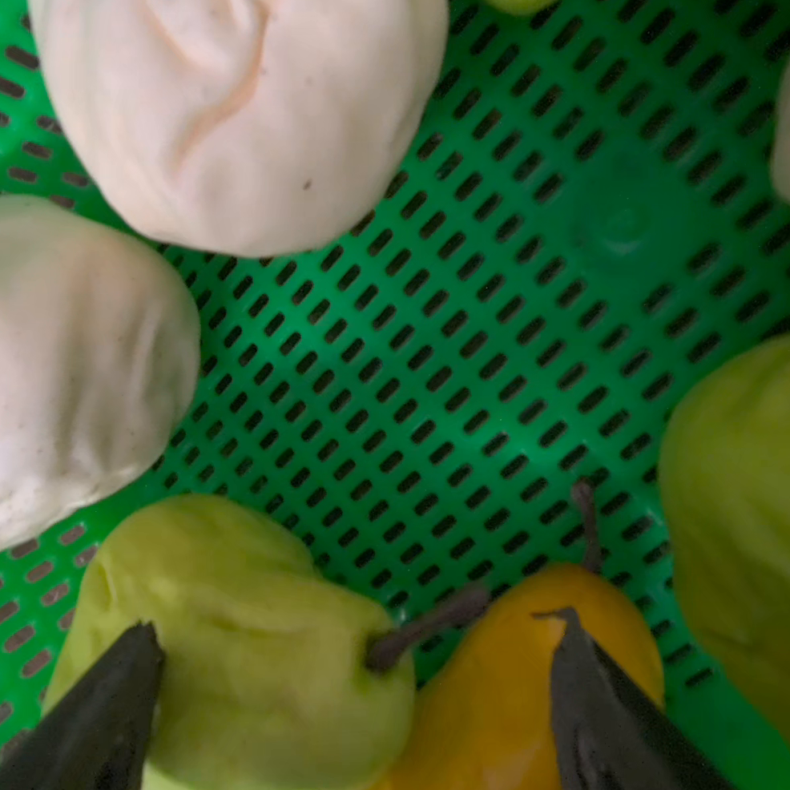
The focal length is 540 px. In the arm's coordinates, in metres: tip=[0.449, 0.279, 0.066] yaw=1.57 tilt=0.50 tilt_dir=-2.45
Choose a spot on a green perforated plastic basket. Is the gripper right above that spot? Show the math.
Green perforated plastic basket: at (461, 360)
Where the gripper would land: (353, 650)
Error right in the picture ≈ 0.011 m
Error up in the picture ≈ 0.043 m
Picture right, in the arm's axes = (cos(yaw), sin(yaw)) = (cos(1.57), sin(1.57)) = (0.001, 1.000)
Picture up, in the arm's axes = (-sin(yaw), cos(yaw)) = (-1.000, 0.001)
Move = error right × picture right + error up × picture up = 0.011 × (0.001, 1.000) + 0.043 × (-1.000, 0.001) = (-0.043, 0.011) m
New position = tip + move = (0.449, 0.279) + (-0.043, 0.011) = (0.406, 0.290) m
Length of the move = √((-0.043)² + 0.011²) = 0.044 m
Lined up (within 0.02 m)? 0.044 ≥ 0.02, so no
